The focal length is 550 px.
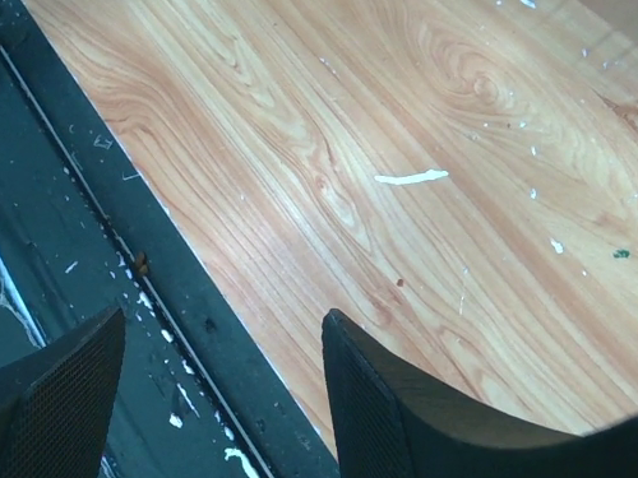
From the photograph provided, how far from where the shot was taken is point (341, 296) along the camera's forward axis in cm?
26.7

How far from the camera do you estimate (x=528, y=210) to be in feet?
0.869

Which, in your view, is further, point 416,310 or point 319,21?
point 319,21

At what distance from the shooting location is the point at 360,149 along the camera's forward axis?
0.284m

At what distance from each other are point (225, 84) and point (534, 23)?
0.523 ft

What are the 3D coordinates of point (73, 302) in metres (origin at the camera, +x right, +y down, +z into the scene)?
(-0.135, 0.035, 0.286)

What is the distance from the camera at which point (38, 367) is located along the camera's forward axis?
0.093 m

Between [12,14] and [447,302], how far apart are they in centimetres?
33.1

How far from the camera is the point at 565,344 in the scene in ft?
0.817

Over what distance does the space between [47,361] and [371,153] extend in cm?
21.2

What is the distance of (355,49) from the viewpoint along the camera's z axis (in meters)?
0.299

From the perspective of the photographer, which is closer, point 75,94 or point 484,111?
point 484,111

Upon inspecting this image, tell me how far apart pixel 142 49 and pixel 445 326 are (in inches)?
9.17

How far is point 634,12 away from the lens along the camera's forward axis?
10.96 inches

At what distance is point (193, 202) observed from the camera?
291 mm

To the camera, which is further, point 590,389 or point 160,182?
point 160,182

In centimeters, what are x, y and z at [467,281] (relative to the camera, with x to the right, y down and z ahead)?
(6.6, 1.9, 26.1)
